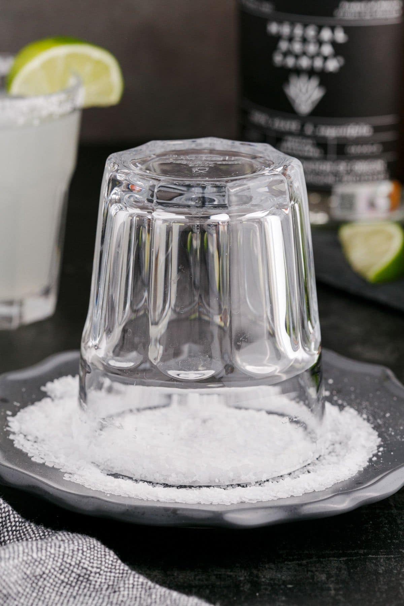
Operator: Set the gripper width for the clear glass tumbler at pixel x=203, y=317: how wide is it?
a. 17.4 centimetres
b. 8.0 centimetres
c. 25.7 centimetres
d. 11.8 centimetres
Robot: b
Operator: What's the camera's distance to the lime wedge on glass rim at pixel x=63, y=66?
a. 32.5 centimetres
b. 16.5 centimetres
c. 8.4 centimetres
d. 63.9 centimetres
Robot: d
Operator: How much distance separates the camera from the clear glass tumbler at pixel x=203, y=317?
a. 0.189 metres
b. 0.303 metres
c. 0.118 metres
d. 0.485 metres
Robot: d
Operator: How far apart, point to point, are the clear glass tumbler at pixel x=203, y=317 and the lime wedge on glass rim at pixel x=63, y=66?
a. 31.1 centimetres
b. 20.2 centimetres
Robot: b
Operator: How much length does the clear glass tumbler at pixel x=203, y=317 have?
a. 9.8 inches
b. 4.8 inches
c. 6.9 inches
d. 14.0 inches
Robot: b
